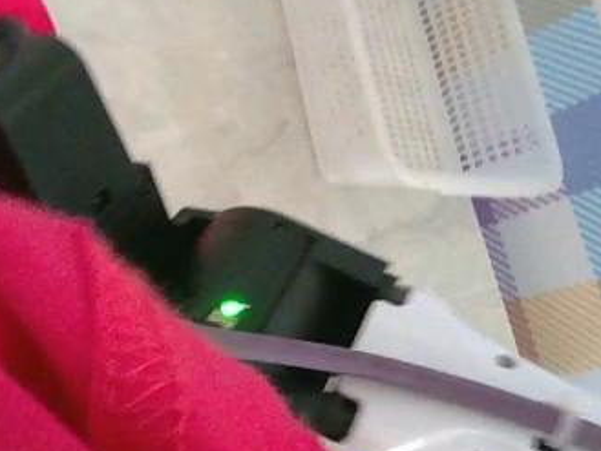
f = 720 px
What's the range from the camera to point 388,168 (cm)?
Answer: From the lens, point 388,168 is about 51.7 centimeters away.
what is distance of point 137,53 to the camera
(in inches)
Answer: The camera sees point 137,53 at a depth of 20.7 inches.
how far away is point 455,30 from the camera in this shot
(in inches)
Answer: Point 455,30 has a depth from the camera of 29.9 inches.
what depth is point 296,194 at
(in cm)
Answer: Relative to the camera, point 296,194 sits at a depth of 59.3 centimeters.
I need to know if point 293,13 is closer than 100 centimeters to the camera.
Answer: yes
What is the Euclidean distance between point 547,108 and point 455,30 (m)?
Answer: The estimated distance from point 455,30 to point 547,108 is 0.126 meters.
